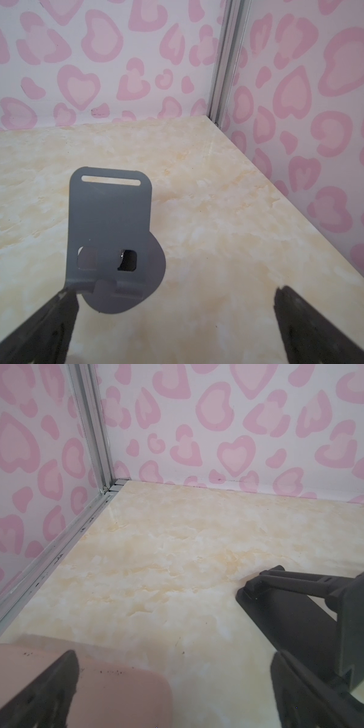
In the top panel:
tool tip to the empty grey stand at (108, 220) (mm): 70
